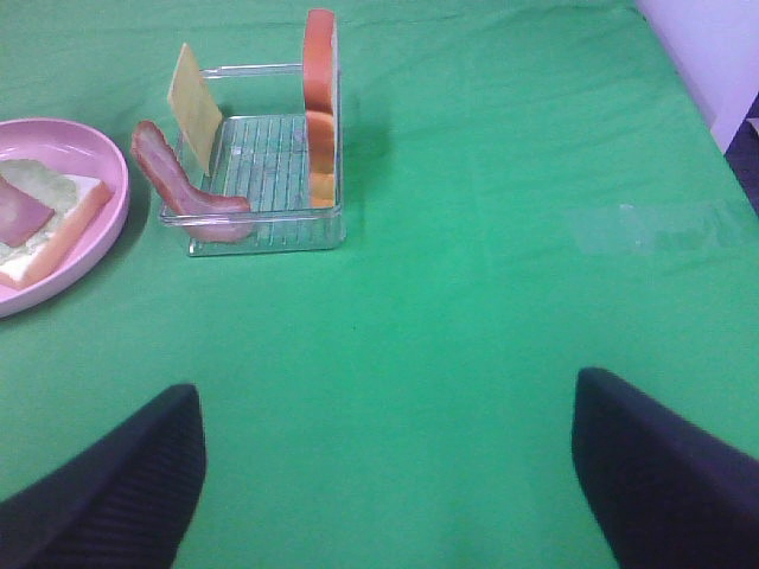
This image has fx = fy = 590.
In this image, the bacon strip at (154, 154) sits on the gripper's left.
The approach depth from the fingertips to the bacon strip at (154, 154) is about 12.9 in.
